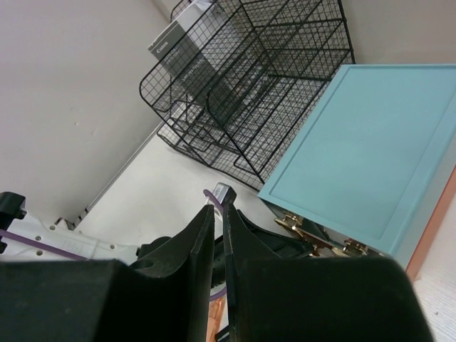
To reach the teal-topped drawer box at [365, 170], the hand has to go right.
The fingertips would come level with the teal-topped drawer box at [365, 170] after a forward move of 0.110m.
